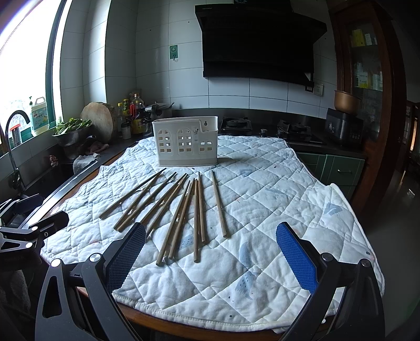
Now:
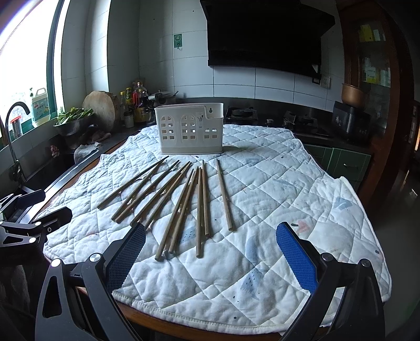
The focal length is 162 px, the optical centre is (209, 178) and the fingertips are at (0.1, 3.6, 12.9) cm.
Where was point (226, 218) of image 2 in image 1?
[221, 226]
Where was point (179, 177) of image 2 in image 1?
[176, 189]
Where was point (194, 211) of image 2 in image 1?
[191, 220]
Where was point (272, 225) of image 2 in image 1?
[264, 232]
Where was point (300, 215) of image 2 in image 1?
[291, 221]
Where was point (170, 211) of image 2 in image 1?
[169, 220]
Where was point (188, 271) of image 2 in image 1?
[186, 275]
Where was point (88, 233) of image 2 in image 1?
[91, 242]
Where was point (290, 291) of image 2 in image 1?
[282, 292]
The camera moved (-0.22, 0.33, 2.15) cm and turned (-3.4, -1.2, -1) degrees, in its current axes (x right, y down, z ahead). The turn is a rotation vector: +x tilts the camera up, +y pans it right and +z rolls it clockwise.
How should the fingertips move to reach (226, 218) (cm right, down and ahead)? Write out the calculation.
Match in image 1: (221, 226)
Lens distortion: small
Without the rotation = (221, 226) rotated by (3.4, 1.2, 1) degrees = (223, 216)
Disparity in x = 223 - 226 = -3 px, too small to triangulate
Depth ≈ 25.2 cm
Right of the camera ≈ 2.8 cm
Down from the camera ≈ 6.4 cm
From the fingertips = (right, down, depth) - fingertips = (2.8, 6.4, 25.2) - (0.1, 3.6, 12.9) = (2.7, 2.8, 12.3) cm
Would closing now pinch that exact spot? no
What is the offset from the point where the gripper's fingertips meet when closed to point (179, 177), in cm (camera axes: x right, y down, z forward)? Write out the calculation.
Match in image 1: (176, 189)
Lens distortion: small
Without the rotation = (176, 189) rotated by (3.4, 1.2, 1) degrees = (179, 179)
Disparity in y = 179 - 177 = 2 px, too small to triangulate
Depth ≈ 35.3 cm
Right of the camera = (x - centre x) · depth / focal length = (179 - 209) · 35.3 / 162 = -6.5 cm
Down from the camera = (y - centre y) · depth / focal length = (177 - 178) · 35.3 / 162 = -0.2 cm
From the fingertips = (right, down, depth) - fingertips = (-6.5, -0.2, 35.3) - (0.1, 3.6, 12.9) = (-6.6, -3.8, 22.4) cm
Would closing now pinch that exact spot? no
